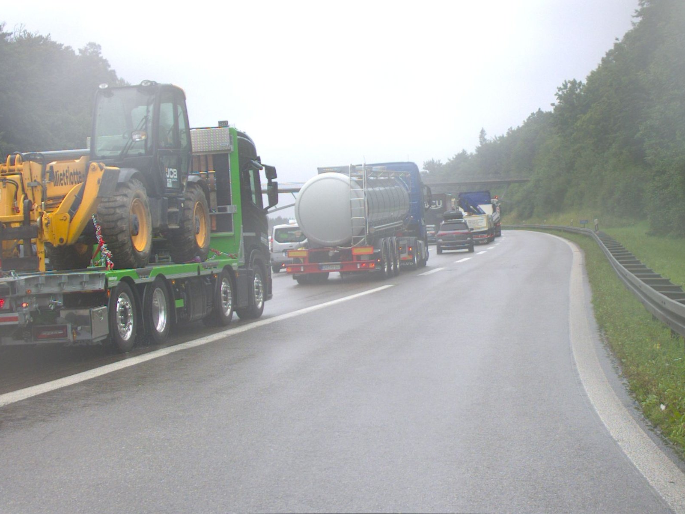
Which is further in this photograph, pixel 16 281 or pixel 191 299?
pixel 191 299

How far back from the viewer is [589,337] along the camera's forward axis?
19.4 m

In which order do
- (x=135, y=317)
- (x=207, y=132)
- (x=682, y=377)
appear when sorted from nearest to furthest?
(x=682, y=377) < (x=135, y=317) < (x=207, y=132)

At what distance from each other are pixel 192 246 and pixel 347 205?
18222 mm

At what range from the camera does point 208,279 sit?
21.1 m

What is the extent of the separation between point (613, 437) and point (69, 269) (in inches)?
410

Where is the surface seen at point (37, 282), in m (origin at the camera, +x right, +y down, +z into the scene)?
(-3.17, 0.26, 15.26)

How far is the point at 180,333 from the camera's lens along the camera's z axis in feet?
67.0

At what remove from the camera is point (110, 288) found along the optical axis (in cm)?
1740

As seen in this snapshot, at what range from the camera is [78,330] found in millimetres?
16499

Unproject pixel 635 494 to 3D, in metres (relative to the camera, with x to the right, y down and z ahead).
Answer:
(1.67, 1.34, 8.34)

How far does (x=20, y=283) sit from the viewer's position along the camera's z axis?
1486cm

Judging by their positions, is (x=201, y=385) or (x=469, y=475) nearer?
(x=469, y=475)

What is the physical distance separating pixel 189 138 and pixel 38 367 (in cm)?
654

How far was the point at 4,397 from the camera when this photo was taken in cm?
1327

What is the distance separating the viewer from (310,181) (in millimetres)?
39502

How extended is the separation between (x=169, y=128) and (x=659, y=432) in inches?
462

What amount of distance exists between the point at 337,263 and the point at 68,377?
2428cm

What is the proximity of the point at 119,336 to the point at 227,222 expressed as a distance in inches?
250

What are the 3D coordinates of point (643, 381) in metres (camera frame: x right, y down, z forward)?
(2.80, 1.15, 13.61)

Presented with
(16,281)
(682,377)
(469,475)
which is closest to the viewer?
(469,475)

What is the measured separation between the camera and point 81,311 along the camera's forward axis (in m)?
17.1

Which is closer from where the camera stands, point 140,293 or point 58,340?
point 58,340
